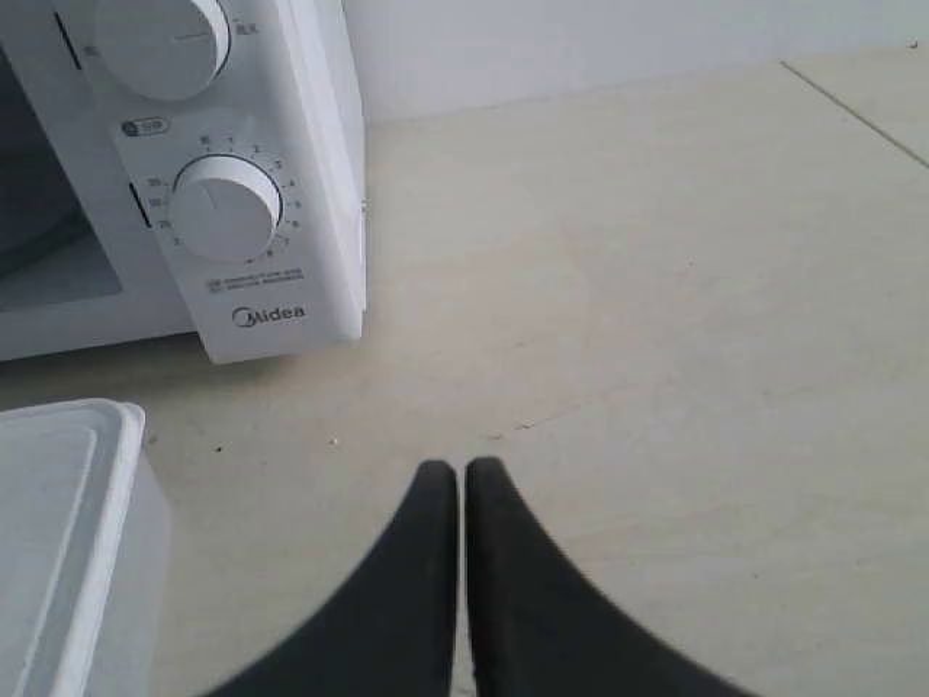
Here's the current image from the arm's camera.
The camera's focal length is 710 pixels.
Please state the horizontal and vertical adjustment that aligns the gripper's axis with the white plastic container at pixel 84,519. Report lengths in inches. left by 5.4 in / down by 3.6 in
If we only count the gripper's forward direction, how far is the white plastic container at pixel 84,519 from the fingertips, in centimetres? 12.5 cm
